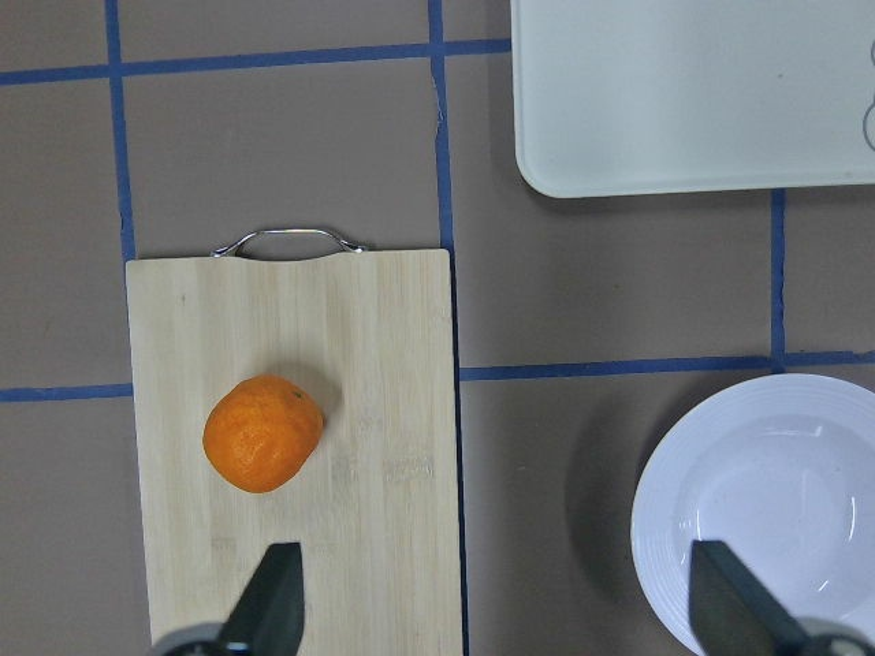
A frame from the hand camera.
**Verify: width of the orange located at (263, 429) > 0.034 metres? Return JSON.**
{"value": true}

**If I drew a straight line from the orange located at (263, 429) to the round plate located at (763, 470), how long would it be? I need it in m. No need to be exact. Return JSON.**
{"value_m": 0.36}

